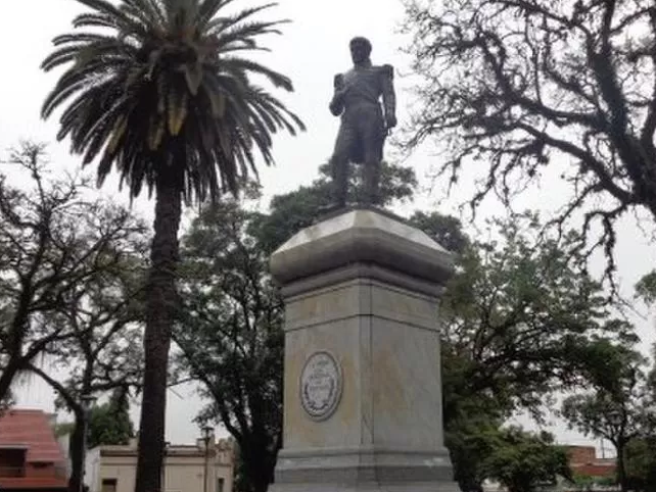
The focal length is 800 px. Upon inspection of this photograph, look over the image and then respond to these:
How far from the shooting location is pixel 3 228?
25065mm

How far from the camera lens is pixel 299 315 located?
7842mm

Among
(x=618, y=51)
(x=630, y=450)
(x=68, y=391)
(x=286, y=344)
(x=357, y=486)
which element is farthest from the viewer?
(x=630, y=450)

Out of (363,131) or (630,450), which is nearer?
(363,131)

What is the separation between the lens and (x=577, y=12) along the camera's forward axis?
18.1m

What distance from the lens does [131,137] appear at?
25199 millimetres

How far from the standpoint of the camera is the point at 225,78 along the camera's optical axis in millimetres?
25528

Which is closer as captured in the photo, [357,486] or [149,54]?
[357,486]

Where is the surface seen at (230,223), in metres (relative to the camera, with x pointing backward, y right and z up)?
(-29.17, -3.50, 0.82)

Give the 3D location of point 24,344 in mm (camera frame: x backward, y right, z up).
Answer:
(-27160, -10101, -3303)

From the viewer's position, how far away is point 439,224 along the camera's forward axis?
93.4 ft

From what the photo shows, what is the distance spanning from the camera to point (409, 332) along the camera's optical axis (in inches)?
297

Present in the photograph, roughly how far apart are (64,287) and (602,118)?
55.1ft

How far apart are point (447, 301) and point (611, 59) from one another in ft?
34.6

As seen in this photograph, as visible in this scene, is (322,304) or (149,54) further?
(149,54)

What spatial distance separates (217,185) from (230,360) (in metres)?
5.86

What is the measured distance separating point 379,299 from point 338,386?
88 centimetres

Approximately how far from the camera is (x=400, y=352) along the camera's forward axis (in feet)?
24.1

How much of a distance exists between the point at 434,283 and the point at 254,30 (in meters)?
19.6

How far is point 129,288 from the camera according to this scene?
2634 centimetres

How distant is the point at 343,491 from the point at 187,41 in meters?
20.1

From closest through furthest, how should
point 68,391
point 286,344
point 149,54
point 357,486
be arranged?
point 357,486
point 286,344
point 149,54
point 68,391

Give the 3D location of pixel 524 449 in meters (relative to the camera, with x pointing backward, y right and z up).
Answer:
(-37.37, 9.43, -9.77)
